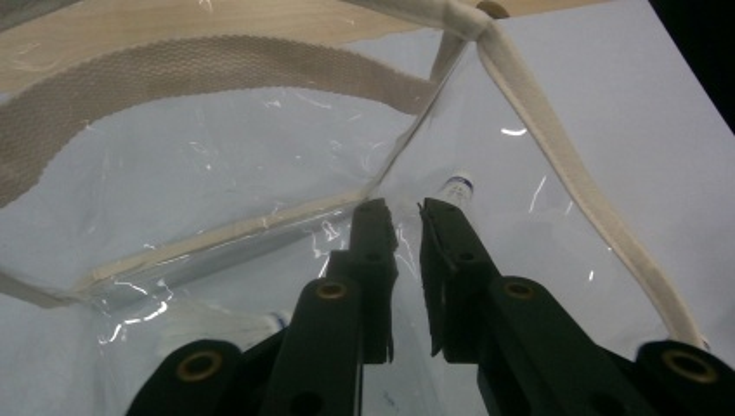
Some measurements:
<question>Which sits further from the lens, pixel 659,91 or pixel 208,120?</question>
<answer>Pixel 659,91</answer>
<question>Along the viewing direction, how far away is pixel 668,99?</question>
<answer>46.7 cm</answer>
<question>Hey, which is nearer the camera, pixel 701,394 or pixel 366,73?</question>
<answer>Pixel 701,394</answer>
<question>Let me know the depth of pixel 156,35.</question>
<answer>31.1 cm</answer>
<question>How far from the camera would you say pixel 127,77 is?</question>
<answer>13.0 cm</answer>
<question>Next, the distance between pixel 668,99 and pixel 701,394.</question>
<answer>55.5 cm</answer>
